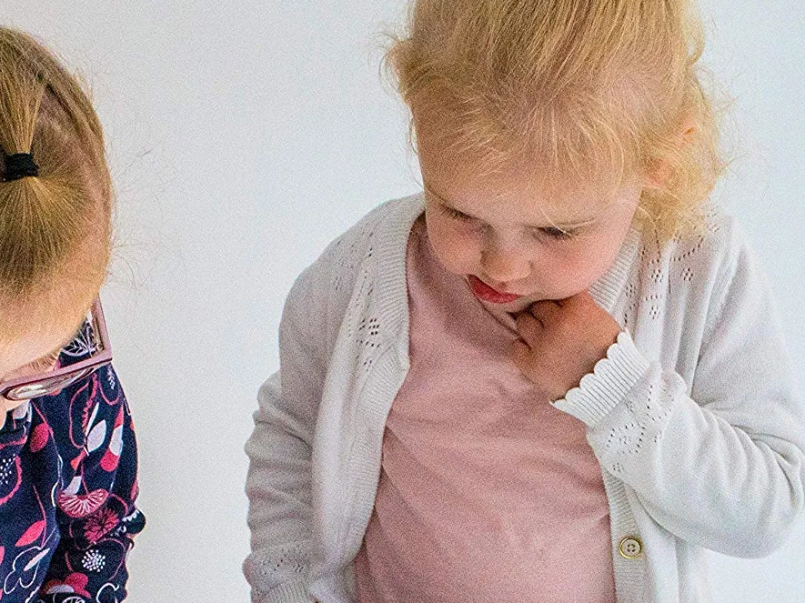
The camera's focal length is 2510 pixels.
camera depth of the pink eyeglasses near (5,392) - 3.8 feet
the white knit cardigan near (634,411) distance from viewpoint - 4.2 feet
